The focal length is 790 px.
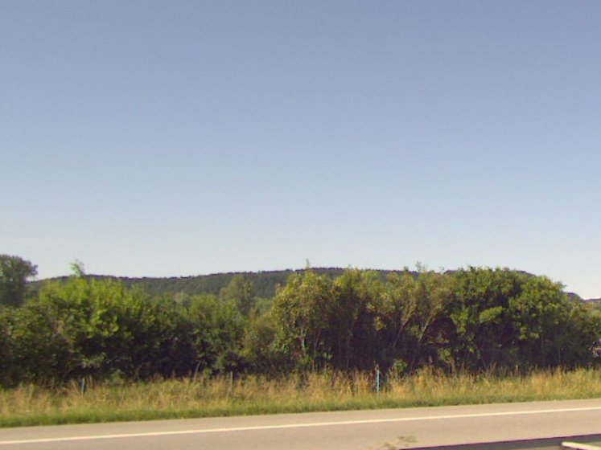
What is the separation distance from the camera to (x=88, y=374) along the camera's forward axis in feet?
83.4

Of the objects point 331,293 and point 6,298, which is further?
point 331,293

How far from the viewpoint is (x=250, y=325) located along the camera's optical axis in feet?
88.9

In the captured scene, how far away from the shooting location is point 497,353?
3020 centimetres

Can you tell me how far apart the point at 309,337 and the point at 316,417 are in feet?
46.8

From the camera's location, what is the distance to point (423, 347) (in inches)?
1160

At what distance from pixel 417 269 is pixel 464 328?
12.9ft

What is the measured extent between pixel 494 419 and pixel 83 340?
16.5 metres

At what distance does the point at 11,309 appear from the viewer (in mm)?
24331

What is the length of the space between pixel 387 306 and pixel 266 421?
16.3 metres

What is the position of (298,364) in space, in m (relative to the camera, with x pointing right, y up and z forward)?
(-0.03, -4.55, 27.09)

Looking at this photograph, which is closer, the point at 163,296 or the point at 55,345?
the point at 55,345

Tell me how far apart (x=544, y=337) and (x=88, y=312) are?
16.6 metres

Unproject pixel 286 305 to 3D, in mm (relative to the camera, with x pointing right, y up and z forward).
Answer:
(-387, -2552, 26387)

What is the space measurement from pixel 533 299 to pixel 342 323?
7338 mm

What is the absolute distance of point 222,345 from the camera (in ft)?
87.6

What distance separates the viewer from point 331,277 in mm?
26528

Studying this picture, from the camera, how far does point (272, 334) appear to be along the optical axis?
26983mm

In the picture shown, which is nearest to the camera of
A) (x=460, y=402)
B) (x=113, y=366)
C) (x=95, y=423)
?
(x=95, y=423)

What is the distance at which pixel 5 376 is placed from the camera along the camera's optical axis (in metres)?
24.8

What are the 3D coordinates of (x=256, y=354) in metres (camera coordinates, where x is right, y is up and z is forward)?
(-1.43, -4.19, 26.89)

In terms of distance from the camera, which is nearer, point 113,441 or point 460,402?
point 113,441

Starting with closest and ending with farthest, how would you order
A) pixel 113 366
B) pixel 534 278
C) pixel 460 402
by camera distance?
1. pixel 460 402
2. pixel 113 366
3. pixel 534 278
